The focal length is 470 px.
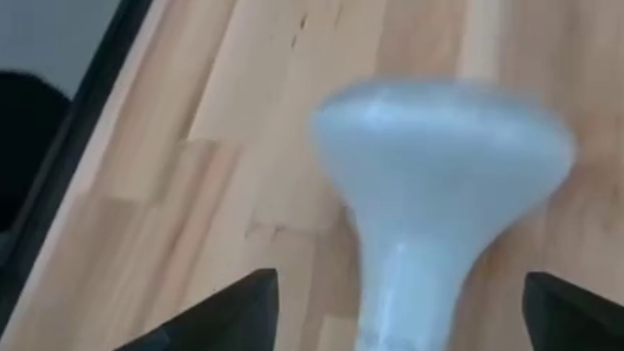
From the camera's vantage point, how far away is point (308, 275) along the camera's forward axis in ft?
0.645

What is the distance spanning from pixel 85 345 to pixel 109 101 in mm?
124

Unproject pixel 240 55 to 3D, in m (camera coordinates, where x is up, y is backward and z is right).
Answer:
(0.063, -0.257, -0.037)

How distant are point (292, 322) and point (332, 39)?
0.147 meters

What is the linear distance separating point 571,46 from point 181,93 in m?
0.199

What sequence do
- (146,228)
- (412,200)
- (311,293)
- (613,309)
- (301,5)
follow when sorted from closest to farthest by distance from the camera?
1. (613,309)
2. (412,200)
3. (311,293)
4. (146,228)
5. (301,5)

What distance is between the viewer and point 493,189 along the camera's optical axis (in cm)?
13.3

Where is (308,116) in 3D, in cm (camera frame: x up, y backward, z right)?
(2.9, -23.3, -0.1)

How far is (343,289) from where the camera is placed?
19.1 cm

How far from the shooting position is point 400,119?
0.129 metres

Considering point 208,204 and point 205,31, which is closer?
point 208,204

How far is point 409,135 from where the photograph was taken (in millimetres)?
129

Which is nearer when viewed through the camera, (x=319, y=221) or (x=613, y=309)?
(x=613, y=309)

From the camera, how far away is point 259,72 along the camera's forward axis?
0.820 feet

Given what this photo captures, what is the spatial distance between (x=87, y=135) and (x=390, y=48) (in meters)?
0.160

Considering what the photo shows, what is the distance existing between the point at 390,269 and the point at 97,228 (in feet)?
0.486

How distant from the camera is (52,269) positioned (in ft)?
0.716

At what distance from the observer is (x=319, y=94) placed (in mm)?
237

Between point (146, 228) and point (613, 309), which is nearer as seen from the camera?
point (613, 309)

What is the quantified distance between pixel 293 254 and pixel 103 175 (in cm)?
10.4

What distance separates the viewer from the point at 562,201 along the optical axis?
19.0cm

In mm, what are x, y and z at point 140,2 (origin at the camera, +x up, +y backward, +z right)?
(100, -287, -98)

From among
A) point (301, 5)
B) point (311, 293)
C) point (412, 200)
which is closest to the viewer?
point (412, 200)
